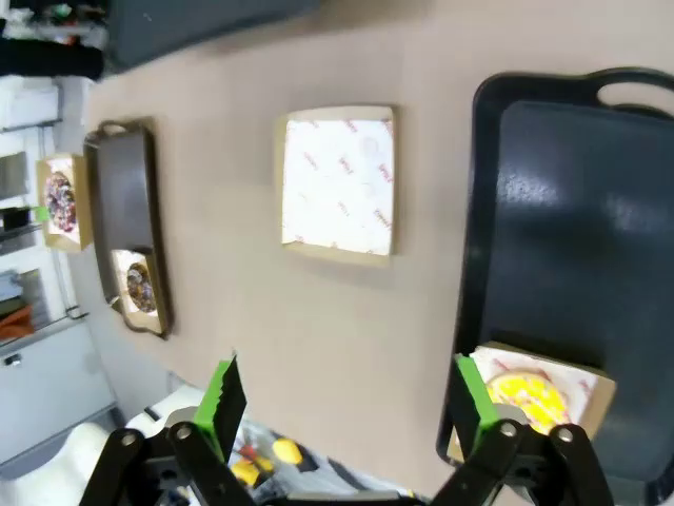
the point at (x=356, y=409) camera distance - 45 centimeters.
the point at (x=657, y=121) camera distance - 21 centimeters.
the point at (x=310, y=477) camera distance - 79 centimeters.
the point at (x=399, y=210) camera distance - 35 centimeters.
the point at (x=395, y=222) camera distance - 35 centimeters.
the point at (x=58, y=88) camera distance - 251 centimeters.
